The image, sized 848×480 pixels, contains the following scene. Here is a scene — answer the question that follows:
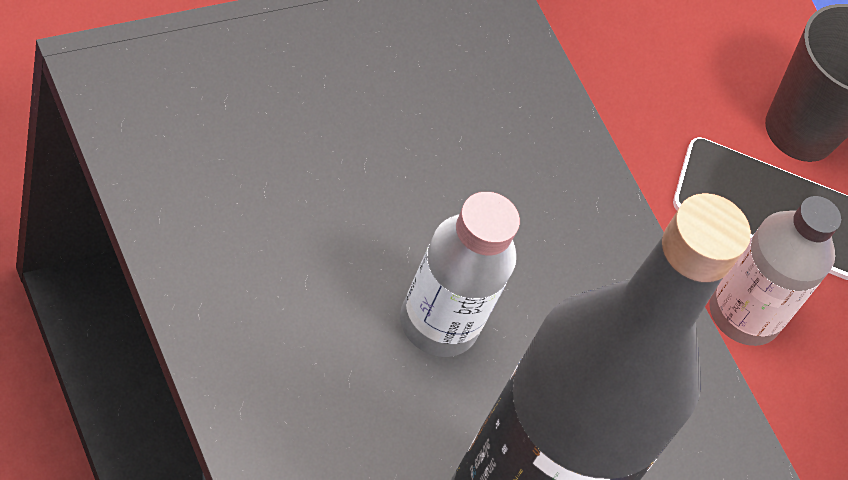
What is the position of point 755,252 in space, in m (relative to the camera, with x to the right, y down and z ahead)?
(0.236, 0.009, 1.298)

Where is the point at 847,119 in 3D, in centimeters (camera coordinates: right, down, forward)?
(32.7, -9.3, 140.8)

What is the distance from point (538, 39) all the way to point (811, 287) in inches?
12.10

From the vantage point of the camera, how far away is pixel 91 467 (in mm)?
1188

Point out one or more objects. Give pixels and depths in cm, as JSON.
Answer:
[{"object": "bottle", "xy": [613, 363], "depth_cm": 75.7}]

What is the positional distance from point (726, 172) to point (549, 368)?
2.261ft

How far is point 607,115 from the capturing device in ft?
4.75

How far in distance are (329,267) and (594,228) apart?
16.3cm

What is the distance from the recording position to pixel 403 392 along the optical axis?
0.98 meters

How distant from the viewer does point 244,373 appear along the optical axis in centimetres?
96.2

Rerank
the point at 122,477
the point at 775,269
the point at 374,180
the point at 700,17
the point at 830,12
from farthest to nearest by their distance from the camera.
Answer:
the point at 700,17 → the point at 830,12 → the point at 775,269 → the point at 122,477 → the point at 374,180

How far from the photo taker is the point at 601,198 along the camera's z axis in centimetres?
107.8

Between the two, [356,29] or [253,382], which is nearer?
[253,382]

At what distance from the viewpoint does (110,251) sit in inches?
49.77

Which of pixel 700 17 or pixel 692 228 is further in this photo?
pixel 700 17

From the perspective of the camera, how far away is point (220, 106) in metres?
1.05

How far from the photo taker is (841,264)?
141.3 cm

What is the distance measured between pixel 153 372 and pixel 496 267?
373 millimetres
